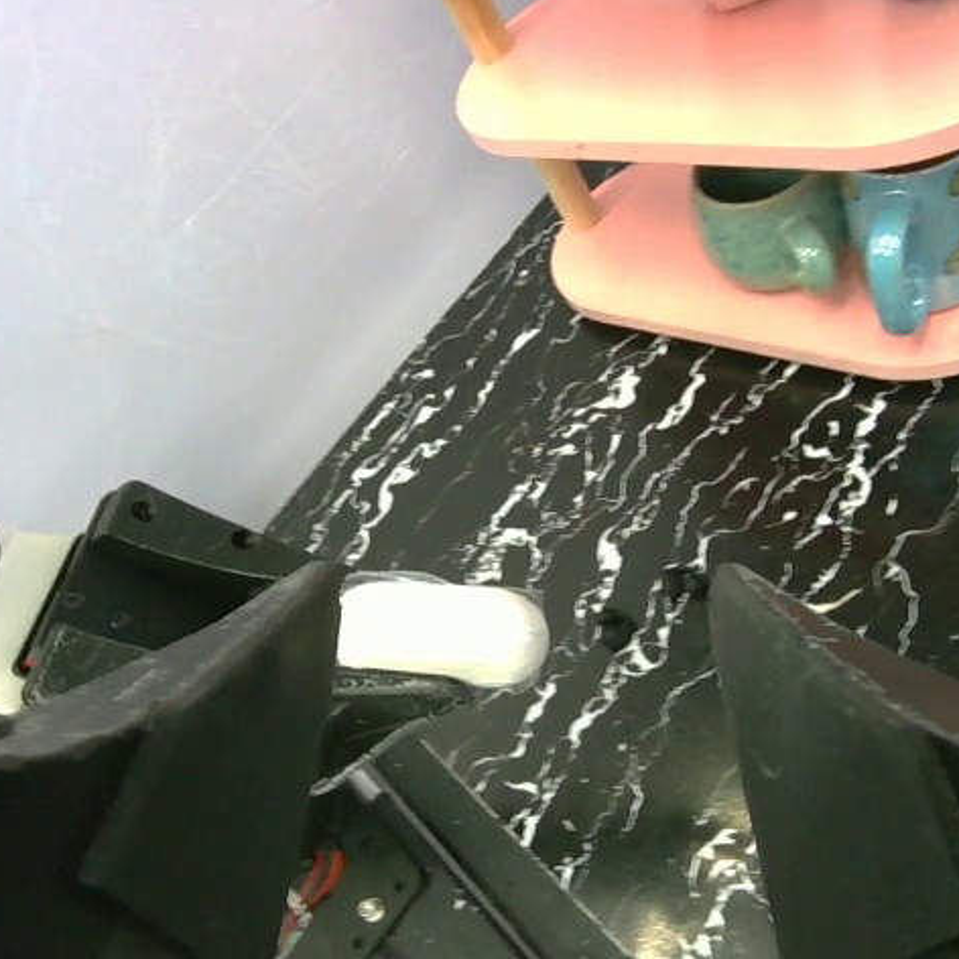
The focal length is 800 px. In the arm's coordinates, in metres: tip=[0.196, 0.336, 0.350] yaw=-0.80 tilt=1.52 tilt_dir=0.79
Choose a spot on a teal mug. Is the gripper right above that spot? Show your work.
Teal mug: pixel (775, 236)
Where the gripper would land: (853, 883)
Offset right in the picture ≈ 0.056 m (measured parallel to the ground, though from here the point appears left of the landing spot)
Offset up in the picture ≈ 0.346 m
Picture right, in the arm's axes = (cos(yaw), sin(yaw)) = (cos(-0.80), sin(-0.80)) = (0.697, -0.717)
Picture up, in the arm's axes = (-sin(yaw), cos(yaw)) = (0.717, 0.697)
Move = offset right × picture right + offset up × picture up = 0.056 × (0.697, -0.717) + 0.346 × (0.717, 0.697) = (0.287, 0.201) m
Target = tip + move = (0.196, 0.336) + (0.287, 0.201) = (0.483, 0.537) m
Distance to move = √(0.287² + 0.201²) = 0.350 m
Lined up (within 0.02 m)? 0.350 ≥ 0.02, so no
